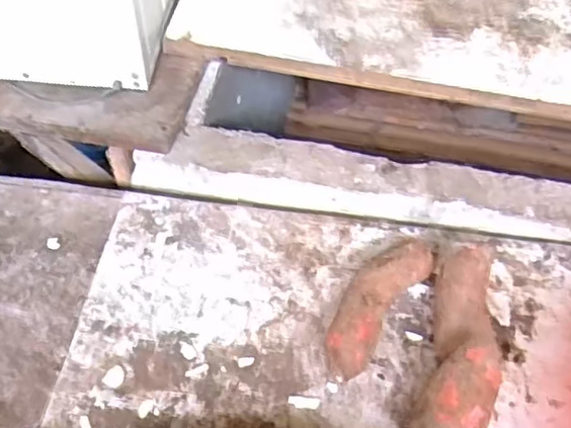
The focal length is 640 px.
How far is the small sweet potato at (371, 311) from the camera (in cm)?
64.7
